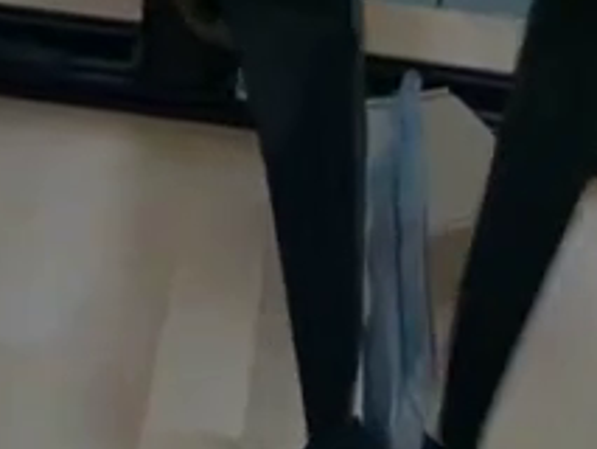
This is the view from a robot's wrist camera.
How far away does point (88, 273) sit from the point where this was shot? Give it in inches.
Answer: about 17.7 in
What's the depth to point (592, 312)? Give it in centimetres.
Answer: about 47.5 cm
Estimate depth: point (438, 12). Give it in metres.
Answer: about 0.680 m
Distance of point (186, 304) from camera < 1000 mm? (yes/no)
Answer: yes
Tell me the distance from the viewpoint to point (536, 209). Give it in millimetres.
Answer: about 114 mm
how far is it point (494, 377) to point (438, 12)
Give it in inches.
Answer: about 23.4 in
